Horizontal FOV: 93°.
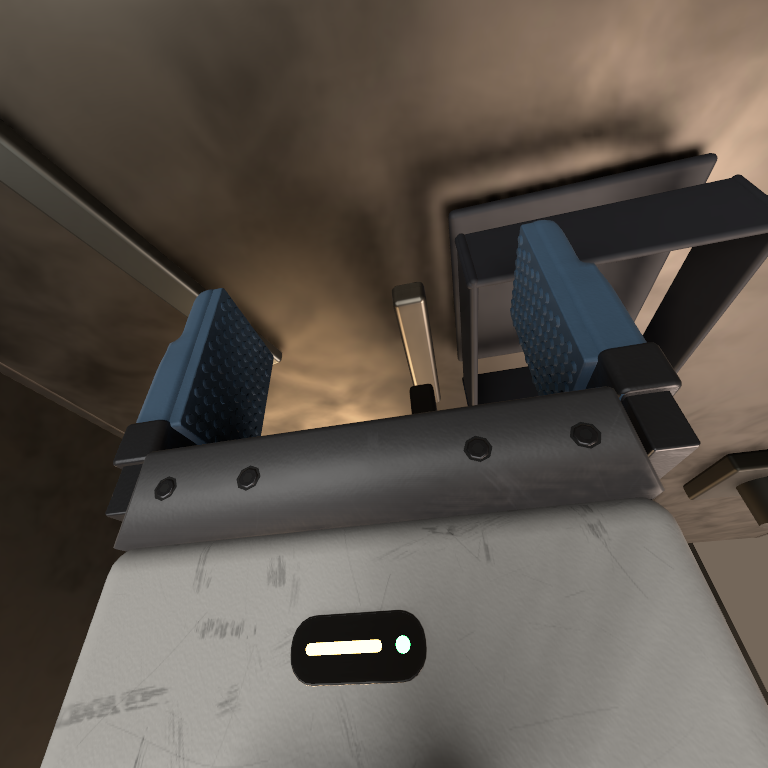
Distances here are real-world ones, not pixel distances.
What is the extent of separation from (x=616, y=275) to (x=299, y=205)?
0.595ft

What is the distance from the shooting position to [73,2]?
0.118m

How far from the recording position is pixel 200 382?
0.100 metres

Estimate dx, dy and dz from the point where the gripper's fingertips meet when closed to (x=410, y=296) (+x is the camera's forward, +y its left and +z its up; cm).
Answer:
(3.9, -1.5, 1.1)

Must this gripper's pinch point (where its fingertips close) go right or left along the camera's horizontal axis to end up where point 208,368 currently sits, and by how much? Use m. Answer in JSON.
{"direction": "left", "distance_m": 0.048}

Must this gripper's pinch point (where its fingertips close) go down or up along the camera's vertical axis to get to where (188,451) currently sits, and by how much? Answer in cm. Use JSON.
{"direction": "down", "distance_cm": 4.3}

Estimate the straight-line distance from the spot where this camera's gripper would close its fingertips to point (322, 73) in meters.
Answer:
0.090

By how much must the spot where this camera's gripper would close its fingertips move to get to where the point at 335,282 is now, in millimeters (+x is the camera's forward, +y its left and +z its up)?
(88, 26, 31)

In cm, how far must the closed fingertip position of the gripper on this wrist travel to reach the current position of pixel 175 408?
7.1

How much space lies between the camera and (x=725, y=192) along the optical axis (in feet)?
0.480

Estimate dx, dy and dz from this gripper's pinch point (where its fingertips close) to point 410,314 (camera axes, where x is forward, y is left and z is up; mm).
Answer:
(45, -15, 4)

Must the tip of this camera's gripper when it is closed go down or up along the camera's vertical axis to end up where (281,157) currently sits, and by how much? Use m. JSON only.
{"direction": "up", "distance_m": 0.070}

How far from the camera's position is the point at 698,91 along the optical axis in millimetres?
146

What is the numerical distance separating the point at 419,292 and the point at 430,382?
2.68 inches

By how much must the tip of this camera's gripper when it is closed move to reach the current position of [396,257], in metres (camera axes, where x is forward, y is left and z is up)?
(0.075, -0.010, 0.042)

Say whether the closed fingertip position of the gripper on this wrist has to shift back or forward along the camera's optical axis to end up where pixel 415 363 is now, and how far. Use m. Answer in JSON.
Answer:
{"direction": "forward", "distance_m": 0.076}

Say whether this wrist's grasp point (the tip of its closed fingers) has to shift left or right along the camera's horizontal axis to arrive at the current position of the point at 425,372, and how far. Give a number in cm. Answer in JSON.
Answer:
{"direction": "right", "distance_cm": 2.7}

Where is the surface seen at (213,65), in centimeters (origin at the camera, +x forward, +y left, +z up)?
(13.3, 6.3, 11.7)

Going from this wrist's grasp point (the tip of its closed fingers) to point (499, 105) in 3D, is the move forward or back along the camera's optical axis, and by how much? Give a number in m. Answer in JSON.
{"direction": "forward", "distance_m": 0.019}
